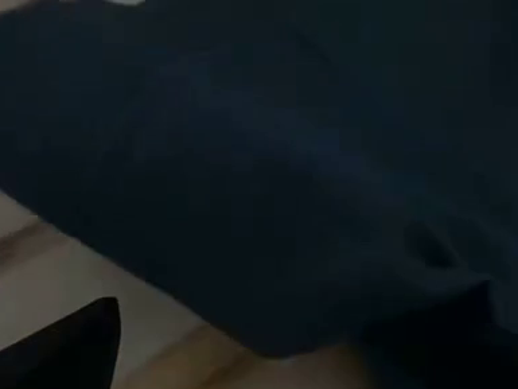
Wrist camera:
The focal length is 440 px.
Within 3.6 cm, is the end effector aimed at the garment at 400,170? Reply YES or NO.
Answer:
NO
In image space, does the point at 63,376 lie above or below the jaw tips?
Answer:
below
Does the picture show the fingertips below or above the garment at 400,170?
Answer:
below
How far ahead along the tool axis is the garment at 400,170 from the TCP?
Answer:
0.060 m
